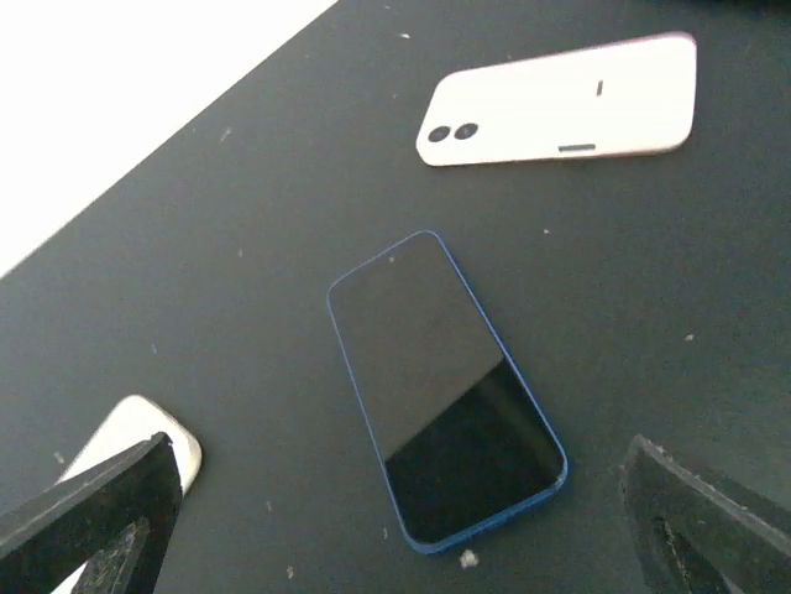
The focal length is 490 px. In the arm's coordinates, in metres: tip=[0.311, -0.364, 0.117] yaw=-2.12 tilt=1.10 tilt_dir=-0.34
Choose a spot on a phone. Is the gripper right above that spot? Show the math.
Phone: pixel (445, 390)
Going straight down, the gripper lands at: (512, 549)
Offset right in the image: about -0.021 m
Offset up in the image: about 0.065 m
Image right, in the arm's axes = (cos(yaw), sin(yaw)) = (cos(-2.12), sin(-2.12)) = (-0.522, -0.853)
Image up, in the arm's axes = (-sin(yaw), cos(yaw)) = (0.853, -0.522)
Move = offset right * image right + offset up * image up = -0.021 * (-0.522, -0.853) + 0.065 * (0.853, -0.522) = (0.066, -0.016) m
Target = tip + move = (0.311, -0.364) + (0.066, -0.016) = (0.377, -0.380) m
Distance to move = sqrt(0.066^2 + (-0.016)^2) = 0.068 m
Lined up (within 0.02 m)? 0.068 >= 0.02, so no
